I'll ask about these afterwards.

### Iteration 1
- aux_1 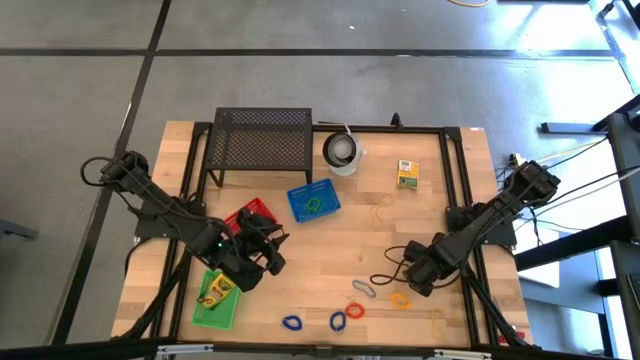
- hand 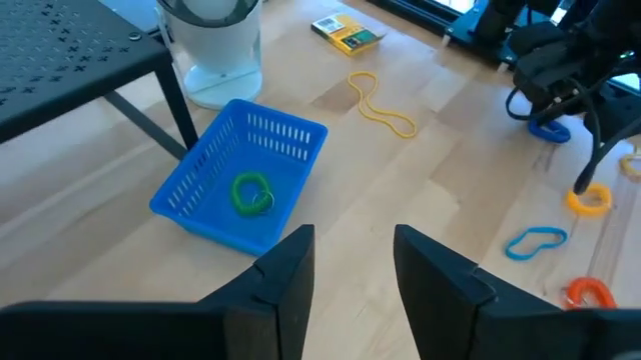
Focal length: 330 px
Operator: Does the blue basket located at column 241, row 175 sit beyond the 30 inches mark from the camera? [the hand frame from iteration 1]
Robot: No.
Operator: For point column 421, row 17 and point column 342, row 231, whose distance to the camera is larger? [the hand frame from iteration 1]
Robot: point column 421, row 17

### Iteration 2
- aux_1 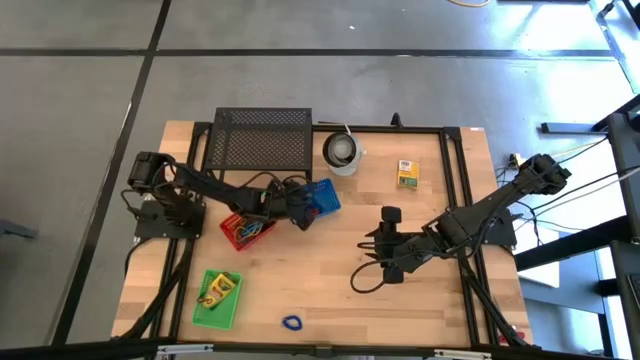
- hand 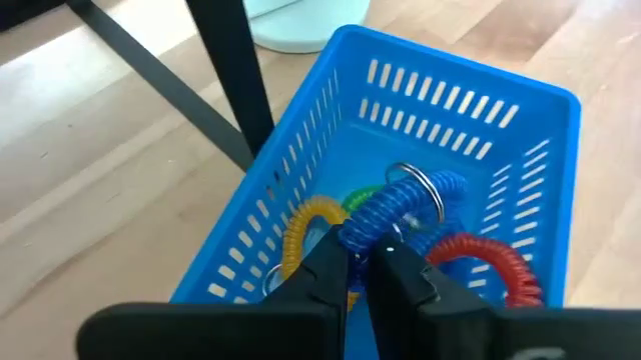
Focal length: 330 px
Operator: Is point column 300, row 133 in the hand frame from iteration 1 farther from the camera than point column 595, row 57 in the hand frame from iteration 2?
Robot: Yes.
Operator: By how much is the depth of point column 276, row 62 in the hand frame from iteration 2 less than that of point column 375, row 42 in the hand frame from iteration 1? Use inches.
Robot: 13
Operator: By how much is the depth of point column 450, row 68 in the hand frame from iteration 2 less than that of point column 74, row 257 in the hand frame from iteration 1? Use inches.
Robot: 6
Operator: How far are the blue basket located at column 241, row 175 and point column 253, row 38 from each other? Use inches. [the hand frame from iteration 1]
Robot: 7
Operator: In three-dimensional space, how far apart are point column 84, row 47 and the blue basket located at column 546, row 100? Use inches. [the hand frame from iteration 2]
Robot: 11
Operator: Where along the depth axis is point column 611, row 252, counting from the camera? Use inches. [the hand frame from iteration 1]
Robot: 14
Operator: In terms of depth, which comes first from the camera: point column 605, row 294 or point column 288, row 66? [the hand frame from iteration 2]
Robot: point column 605, row 294
